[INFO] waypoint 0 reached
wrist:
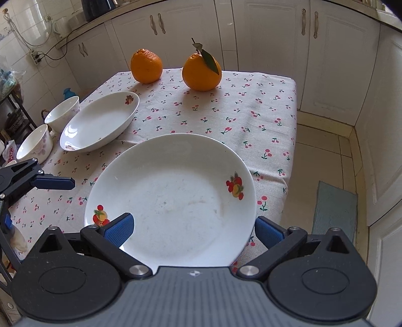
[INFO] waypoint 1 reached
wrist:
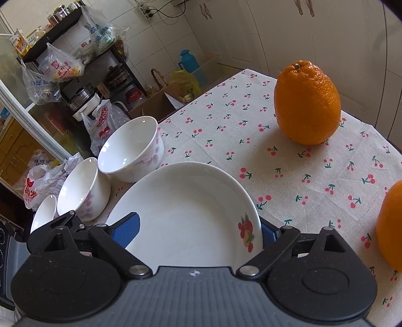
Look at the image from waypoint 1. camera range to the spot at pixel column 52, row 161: 105.1 cm.
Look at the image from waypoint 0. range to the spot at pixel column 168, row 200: 19.6 cm.
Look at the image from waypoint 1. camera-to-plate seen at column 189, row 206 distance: 17.2 cm.
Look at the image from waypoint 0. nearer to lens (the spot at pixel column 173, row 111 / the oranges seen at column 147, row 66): The spot at pixel column 173, row 111.
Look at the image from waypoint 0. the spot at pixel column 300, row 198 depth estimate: 75.0 cm.
